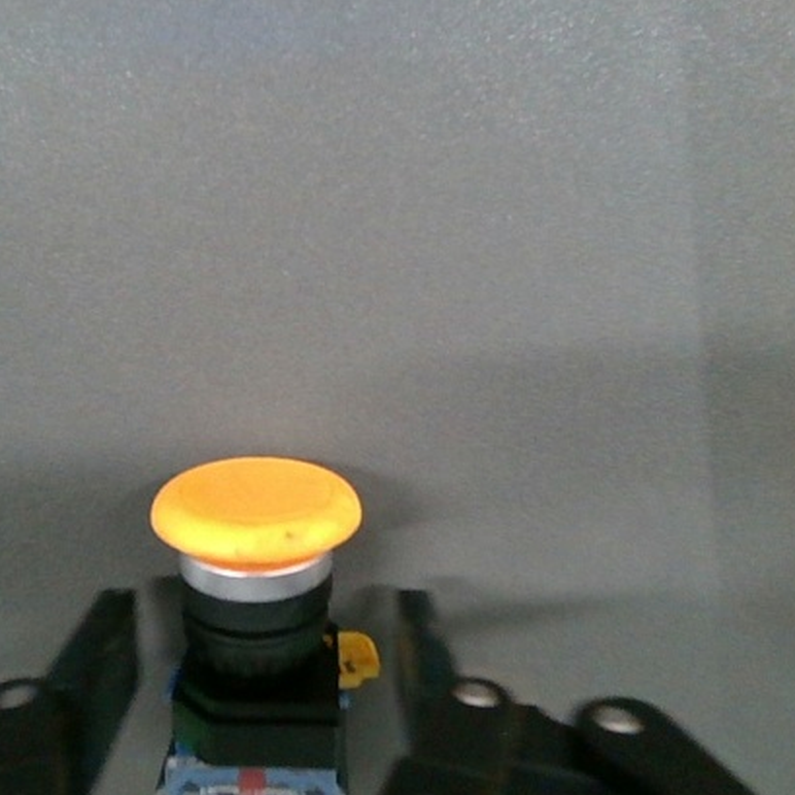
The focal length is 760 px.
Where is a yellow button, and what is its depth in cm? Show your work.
Location: (243, 514)
Edges: (152, 514), (360, 514)
Size in the image = 360 - 152 = 208 px
Actual size ≈ 3.9 cm
Distance from the camera = focal length × actual size / size in the image = 760 × 3.9 / 208 = 14.2 cm
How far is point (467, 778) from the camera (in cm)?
8.8
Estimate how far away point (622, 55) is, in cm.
14.6
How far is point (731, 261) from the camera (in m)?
0.153
